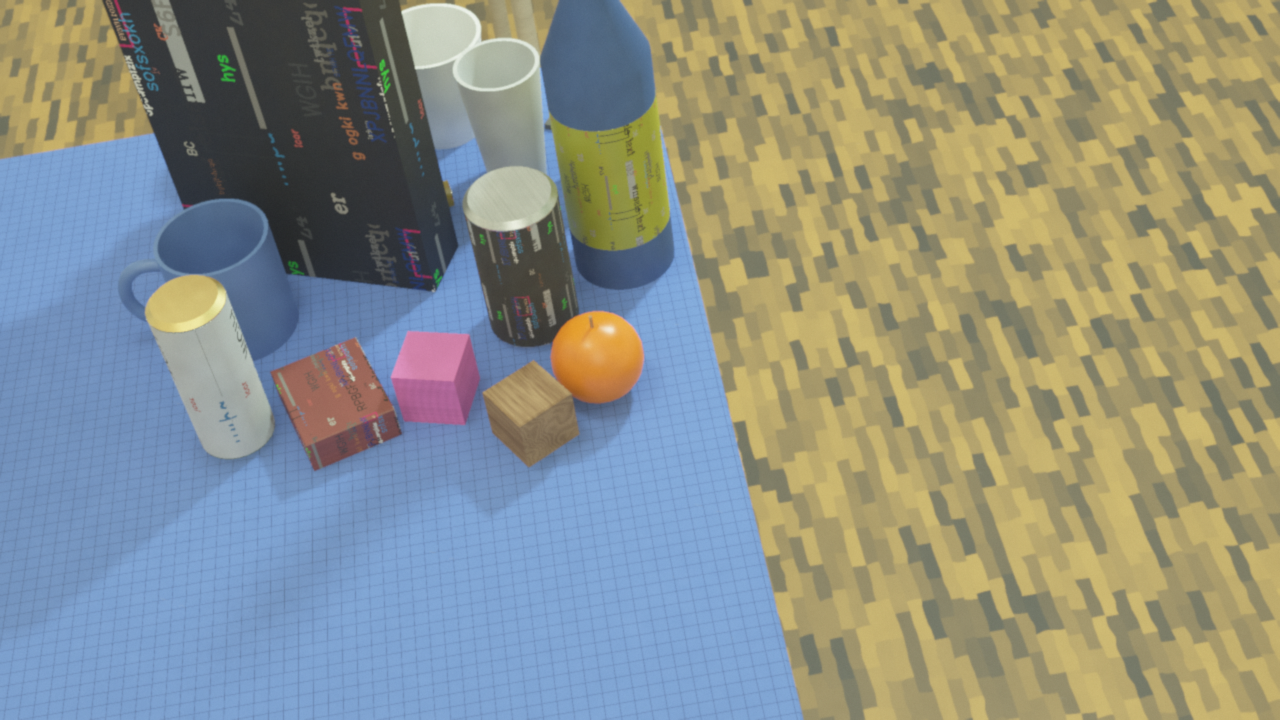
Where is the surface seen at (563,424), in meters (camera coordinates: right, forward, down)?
(-0.052, 1.155, 0.044)

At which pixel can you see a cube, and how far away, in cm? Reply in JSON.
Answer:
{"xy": [436, 377], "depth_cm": 116.3}

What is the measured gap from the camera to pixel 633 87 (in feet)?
3.762

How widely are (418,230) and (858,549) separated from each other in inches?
40.47

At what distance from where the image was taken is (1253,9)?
109.65 inches

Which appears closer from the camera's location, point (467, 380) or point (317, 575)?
point (317, 575)

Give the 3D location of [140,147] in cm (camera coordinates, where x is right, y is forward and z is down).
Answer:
(-42.4, 145.1, -18.0)

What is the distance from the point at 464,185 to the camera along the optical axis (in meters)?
1.372

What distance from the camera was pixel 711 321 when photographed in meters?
2.418

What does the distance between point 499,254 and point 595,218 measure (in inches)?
3.50

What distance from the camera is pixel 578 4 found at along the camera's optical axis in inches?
43.86

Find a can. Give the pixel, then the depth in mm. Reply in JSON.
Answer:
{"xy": [211, 365], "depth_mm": 1121}

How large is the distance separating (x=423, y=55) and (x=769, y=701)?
2.162 feet

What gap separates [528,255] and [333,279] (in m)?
0.212

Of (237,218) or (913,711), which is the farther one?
(913,711)

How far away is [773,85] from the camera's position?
9.112ft

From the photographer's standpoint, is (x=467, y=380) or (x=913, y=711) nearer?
(x=467, y=380)

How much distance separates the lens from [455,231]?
4.376 feet

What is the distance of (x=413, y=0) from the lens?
305.5cm
